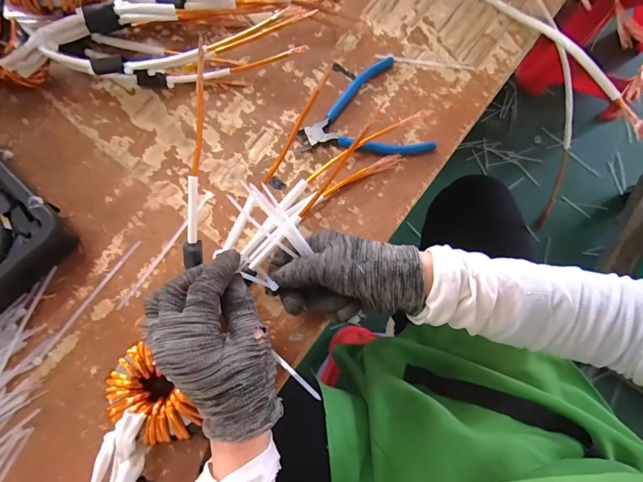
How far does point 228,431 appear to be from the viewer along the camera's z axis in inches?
9.72

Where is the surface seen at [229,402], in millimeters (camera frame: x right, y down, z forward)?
(-63, 109, 246)

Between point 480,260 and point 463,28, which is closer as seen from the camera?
point 480,260

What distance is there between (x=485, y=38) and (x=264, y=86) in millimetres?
268

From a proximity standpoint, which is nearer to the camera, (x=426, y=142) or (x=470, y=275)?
(x=470, y=275)

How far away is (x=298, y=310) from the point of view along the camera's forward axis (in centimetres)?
31.1

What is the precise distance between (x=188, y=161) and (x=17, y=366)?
0.836ft

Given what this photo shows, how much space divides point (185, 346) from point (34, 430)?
0.233m

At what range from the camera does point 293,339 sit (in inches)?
13.83

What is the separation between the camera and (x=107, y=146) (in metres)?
0.397

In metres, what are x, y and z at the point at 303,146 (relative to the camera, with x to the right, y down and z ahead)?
(-0.020, -0.103, 0.397)

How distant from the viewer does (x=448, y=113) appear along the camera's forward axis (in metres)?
0.405

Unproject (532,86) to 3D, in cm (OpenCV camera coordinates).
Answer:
(67.6, -49.5, 116.1)

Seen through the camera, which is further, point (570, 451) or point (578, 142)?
point (578, 142)

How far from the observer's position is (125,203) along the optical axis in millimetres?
383

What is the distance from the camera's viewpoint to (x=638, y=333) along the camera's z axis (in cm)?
28.1

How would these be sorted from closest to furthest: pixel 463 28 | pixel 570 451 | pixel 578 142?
pixel 570 451
pixel 463 28
pixel 578 142

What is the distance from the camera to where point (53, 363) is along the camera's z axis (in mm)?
349

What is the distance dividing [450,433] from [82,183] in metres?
0.488

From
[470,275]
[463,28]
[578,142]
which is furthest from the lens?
[578,142]

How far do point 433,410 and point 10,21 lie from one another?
0.605 metres

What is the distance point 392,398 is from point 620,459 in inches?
9.21

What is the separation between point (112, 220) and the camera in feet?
1.240
